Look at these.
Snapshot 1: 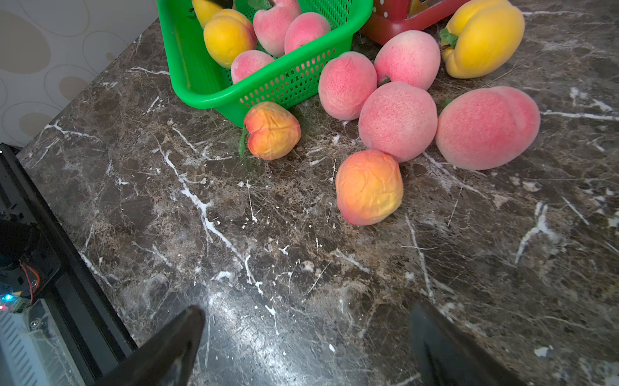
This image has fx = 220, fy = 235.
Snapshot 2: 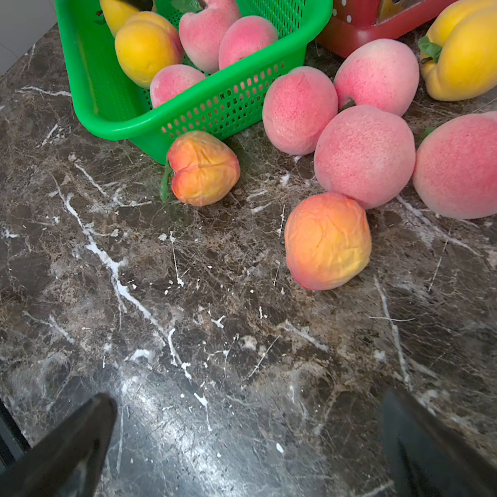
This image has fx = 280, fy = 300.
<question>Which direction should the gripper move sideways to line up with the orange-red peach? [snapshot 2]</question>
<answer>right</answer>
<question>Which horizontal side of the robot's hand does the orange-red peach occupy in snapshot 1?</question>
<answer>right</answer>
